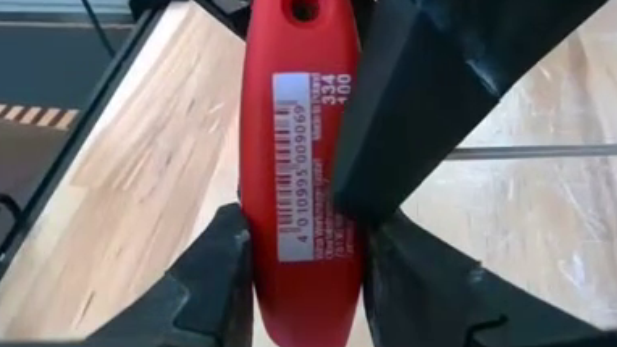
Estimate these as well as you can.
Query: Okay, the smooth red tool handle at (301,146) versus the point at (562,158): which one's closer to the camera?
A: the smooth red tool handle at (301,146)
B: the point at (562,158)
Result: A
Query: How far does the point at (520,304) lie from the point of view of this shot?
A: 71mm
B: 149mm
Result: A
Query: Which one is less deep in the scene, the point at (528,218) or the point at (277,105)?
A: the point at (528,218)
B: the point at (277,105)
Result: B
